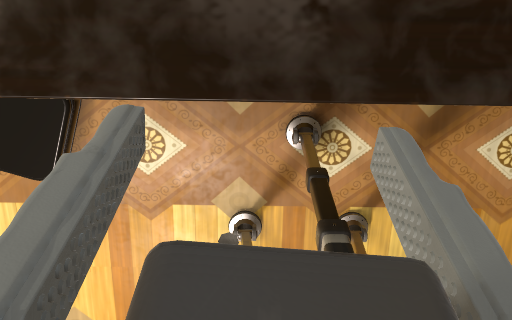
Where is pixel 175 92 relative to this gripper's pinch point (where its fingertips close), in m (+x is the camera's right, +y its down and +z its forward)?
(-0.065, -0.045, 0.206)

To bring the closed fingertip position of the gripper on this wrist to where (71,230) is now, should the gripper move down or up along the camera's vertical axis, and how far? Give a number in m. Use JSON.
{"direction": "down", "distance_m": 0.023}

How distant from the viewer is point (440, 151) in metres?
1.327

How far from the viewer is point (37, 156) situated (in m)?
1.224

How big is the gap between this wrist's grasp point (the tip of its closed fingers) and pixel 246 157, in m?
1.158

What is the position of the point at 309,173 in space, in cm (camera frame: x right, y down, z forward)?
(11.4, 2.9, 100.9)

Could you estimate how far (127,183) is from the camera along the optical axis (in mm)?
147

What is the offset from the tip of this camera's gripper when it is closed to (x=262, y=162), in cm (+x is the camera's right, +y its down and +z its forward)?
(1.7, 1.5, 116.4)

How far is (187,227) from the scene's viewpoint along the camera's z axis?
1.398 metres

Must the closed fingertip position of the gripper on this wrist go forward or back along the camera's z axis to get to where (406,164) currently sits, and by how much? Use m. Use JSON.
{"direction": "back", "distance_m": 0.027}

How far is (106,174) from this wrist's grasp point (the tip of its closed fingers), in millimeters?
62

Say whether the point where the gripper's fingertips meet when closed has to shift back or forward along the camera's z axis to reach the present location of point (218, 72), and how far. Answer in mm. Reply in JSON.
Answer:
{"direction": "forward", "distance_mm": 202}

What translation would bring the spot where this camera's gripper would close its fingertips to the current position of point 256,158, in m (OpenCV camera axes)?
(0.000, 0.004, 1.159)

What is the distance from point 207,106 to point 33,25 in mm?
922

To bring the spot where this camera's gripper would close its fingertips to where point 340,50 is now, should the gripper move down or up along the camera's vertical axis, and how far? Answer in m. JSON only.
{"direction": "up", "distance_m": 0.076}

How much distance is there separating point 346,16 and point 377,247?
1.172m

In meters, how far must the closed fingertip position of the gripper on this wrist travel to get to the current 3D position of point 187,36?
0.217

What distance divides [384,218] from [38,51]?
119.5 centimetres

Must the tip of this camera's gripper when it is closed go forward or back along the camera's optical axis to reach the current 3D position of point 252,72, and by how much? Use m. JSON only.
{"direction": "forward", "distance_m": 0.202}

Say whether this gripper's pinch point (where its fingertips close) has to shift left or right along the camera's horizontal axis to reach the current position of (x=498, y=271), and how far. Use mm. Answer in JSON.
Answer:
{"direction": "right", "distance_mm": 50}
